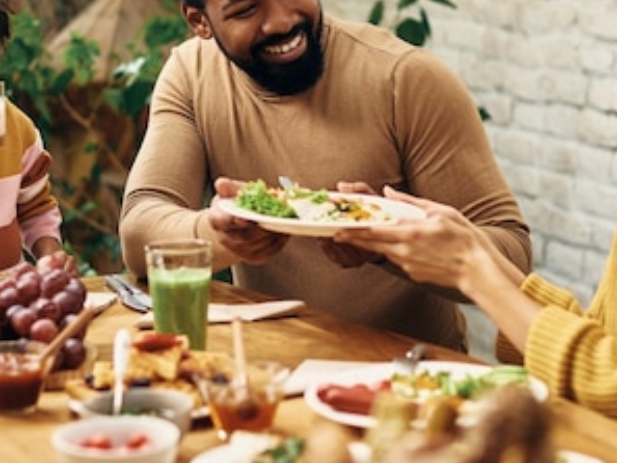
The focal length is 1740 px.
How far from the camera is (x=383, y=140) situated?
2971 mm

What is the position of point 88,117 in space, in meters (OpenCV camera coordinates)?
(-0.66, -0.34, 5.19)

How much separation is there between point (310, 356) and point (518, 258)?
1.73 feet

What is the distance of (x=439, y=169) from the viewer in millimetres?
2927

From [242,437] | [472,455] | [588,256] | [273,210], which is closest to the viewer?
[472,455]

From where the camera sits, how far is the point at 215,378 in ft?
6.90

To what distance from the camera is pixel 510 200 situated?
2915 mm

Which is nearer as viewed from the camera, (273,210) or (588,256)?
(273,210)

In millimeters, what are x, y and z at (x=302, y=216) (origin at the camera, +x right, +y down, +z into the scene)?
(-9, -22, 2606)

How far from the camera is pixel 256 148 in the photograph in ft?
9.96

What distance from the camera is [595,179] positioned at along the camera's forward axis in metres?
4.50

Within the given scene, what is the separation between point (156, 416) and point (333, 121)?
1093 millimetres

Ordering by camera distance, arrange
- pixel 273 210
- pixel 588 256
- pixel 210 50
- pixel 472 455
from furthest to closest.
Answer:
pixel 588 256 > pixel 210 50 > pixel 273 210 > pixel 472 455

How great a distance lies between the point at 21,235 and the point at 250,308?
571mm

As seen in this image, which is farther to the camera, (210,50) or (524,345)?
(210,50)

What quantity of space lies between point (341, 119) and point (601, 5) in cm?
163

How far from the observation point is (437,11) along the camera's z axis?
5.14 meters

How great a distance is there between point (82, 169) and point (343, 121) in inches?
86.7

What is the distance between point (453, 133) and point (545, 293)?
61 centimetres

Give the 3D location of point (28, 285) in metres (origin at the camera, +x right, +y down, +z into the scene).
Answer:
(-0.38, 0.07, 2.35)

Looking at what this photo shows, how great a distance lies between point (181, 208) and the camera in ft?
9.66

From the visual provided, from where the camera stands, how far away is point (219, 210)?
2677 millimetres

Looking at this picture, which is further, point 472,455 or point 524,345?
point 524,345
